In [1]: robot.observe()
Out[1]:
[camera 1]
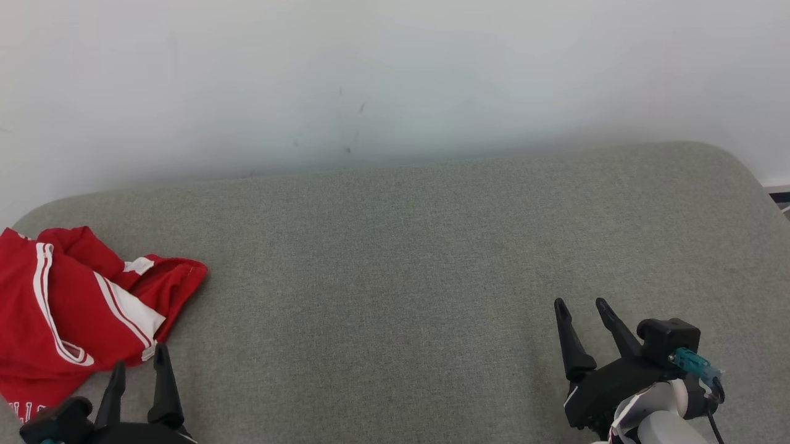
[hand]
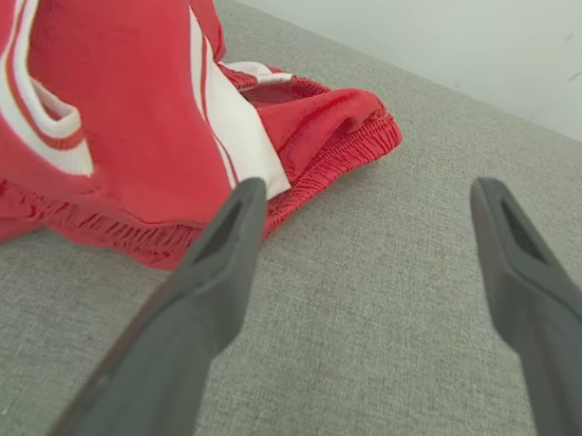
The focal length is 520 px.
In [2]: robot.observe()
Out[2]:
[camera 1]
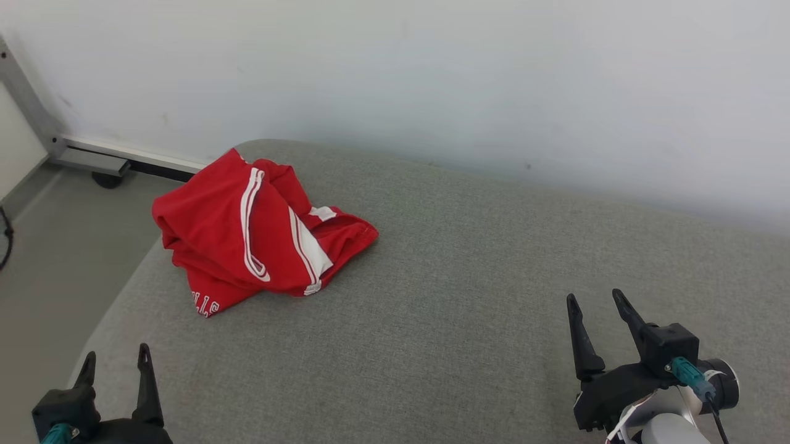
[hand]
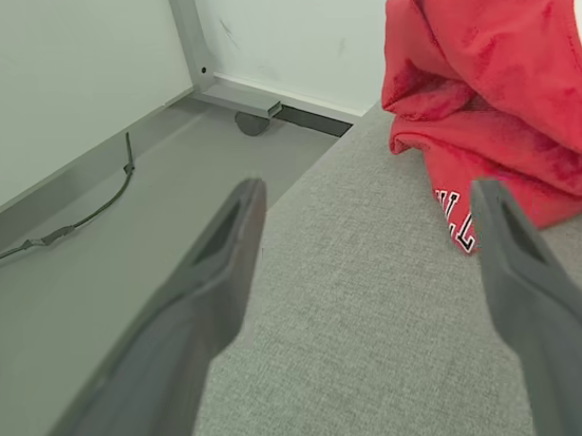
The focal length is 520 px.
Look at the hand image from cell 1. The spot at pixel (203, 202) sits seventeen centimetres from the camera.
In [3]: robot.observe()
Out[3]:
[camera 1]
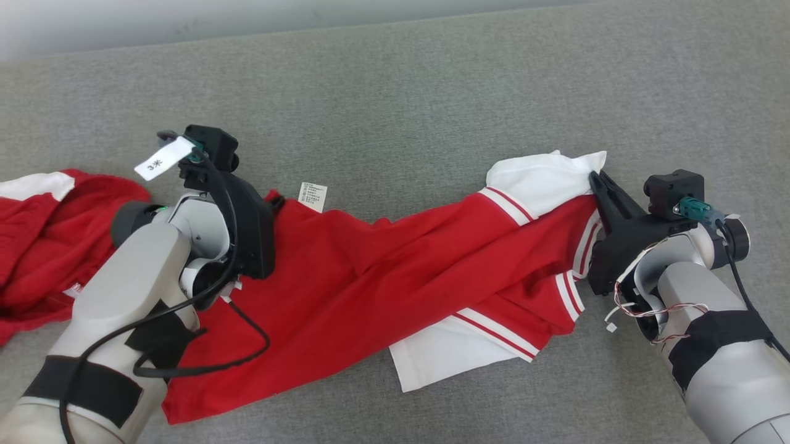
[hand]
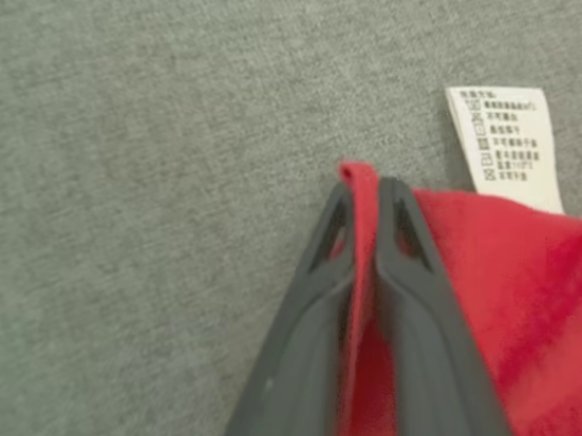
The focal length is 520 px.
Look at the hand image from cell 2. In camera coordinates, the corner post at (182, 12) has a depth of eighty-eight centimetres.
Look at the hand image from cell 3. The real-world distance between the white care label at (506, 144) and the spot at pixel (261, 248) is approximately six centimetres.
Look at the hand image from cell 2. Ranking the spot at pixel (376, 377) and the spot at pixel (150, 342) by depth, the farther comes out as the spot at pixel (376, 377).
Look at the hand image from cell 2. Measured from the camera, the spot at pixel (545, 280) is eight centimetres away.
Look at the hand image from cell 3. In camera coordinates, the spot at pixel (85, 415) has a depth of ten centimetres.
